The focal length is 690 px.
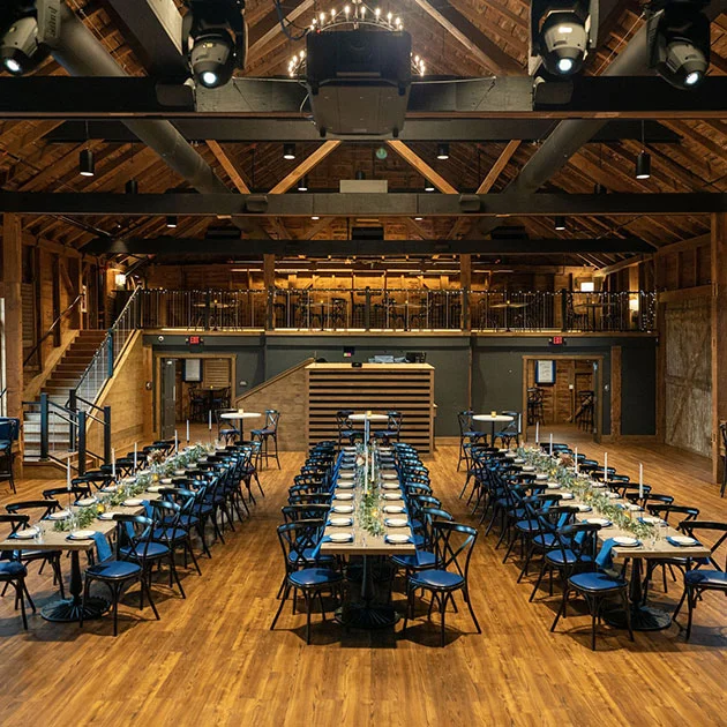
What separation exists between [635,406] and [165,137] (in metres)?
13.1

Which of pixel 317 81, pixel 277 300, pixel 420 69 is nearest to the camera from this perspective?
pixel 317 81

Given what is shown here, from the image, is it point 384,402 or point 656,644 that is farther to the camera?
point 384,402

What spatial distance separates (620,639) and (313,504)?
3000 millimetres

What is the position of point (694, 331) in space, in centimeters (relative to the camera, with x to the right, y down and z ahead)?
(720, -69, 1495)

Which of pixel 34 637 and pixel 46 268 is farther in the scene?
pixel 46 268

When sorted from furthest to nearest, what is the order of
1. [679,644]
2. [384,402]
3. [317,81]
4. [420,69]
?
[384,402] > [420,69] > [679,644] > [317,81]

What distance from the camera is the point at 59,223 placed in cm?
1527

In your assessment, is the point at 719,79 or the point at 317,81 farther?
the point at 719,79

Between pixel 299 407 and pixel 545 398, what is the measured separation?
8657mm

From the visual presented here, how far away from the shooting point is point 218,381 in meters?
21.8

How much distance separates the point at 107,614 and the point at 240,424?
329 inches

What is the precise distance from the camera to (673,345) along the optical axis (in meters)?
16.2

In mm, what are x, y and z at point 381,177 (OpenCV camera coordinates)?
(480, -5004, 18438)

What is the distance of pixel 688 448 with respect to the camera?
1550 cm

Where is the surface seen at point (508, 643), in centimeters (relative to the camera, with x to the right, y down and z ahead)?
(119, 230, 563)

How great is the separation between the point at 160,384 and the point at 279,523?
29.8ft

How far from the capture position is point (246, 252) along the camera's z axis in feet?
52.9

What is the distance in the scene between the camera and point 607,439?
17.0 metres

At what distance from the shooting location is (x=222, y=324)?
60.0ft

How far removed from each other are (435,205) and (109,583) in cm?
753

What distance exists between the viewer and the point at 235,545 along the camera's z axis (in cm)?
845

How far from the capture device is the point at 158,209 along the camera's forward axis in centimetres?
1091
